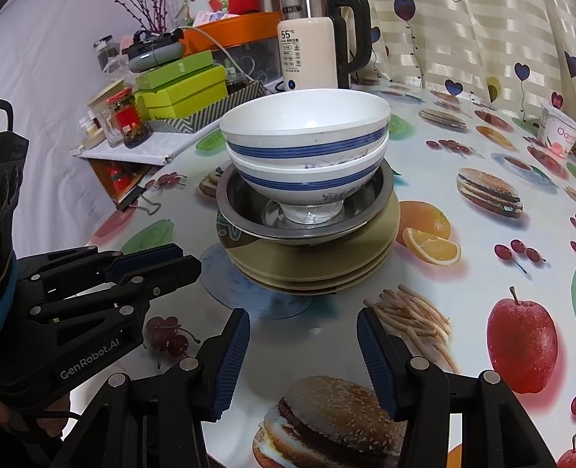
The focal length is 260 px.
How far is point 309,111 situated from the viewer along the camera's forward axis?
190 millimetres

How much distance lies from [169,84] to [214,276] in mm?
449

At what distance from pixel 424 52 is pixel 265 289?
0.64 m

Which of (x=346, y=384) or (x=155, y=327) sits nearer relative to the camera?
(x=346, y=384)

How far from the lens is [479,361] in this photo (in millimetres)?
123

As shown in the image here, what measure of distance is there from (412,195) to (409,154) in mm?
87

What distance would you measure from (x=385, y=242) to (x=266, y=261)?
8.3cm

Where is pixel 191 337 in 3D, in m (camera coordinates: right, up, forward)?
(-0.075, -0.078, 0.174)

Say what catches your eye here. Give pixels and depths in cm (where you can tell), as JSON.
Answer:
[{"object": "yoghurt cup", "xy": [561, 130]}, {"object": "white kettle", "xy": [310, 49], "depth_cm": 38.3}, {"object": "steel bowl", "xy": [235, 203], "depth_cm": 18.3}]

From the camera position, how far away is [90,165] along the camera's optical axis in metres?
0.79

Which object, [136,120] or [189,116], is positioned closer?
[189,116]

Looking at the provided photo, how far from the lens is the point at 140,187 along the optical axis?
1.127 ft

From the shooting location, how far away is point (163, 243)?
250mm

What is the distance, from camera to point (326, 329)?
0.16 m

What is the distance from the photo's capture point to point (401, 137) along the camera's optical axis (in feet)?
1.07

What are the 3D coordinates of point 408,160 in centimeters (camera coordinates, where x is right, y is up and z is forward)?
(14.8, 9.4, 28.4)

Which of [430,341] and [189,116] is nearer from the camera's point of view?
[430,341]

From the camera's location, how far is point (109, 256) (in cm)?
13.8
